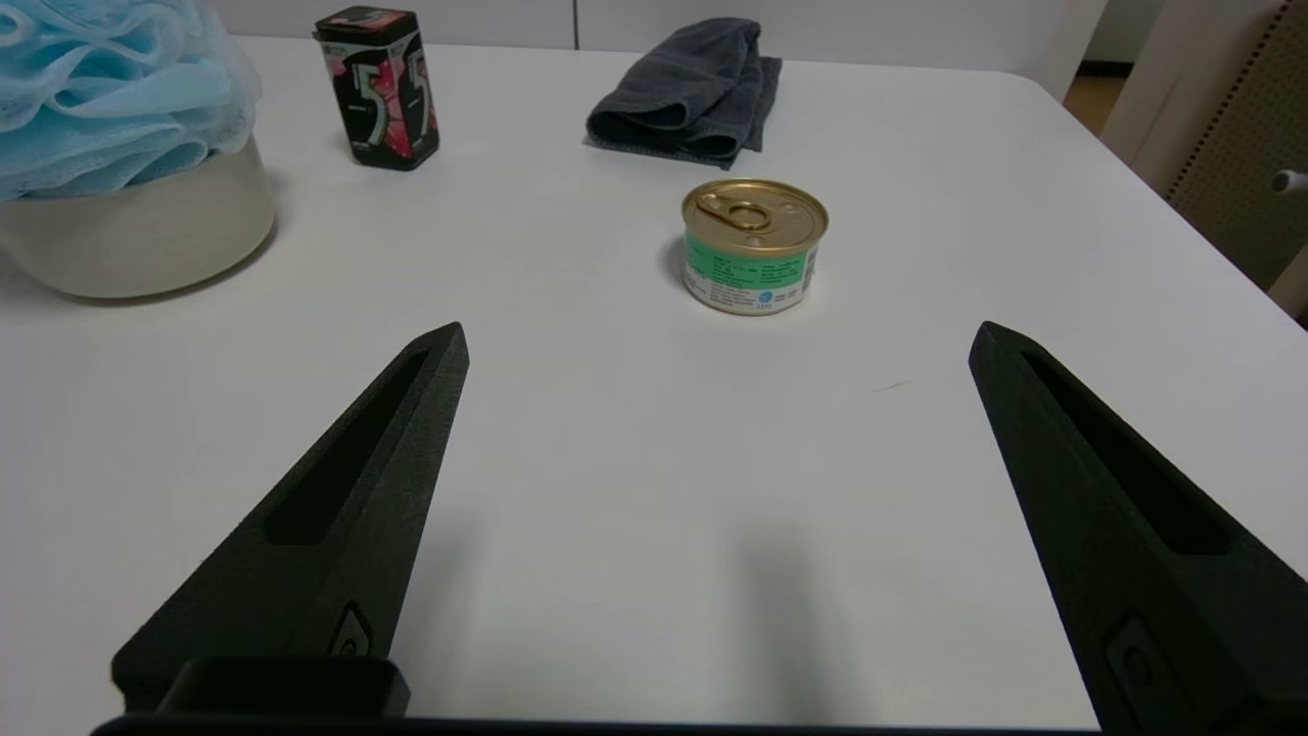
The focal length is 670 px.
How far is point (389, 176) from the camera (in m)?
0.41
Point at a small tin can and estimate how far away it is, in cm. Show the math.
Position in the image: (756, 221)
Edge pixels: (685, 246), (816, 246)
Size in pixels = 816 - 685 = 131 px
Real size ~ 6.0 cm
Depth = focal length * real size / size in pixels = 670 * 6.0 / 131 = 30.7 cm
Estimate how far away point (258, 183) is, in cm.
32.0
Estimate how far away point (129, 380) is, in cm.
26.3
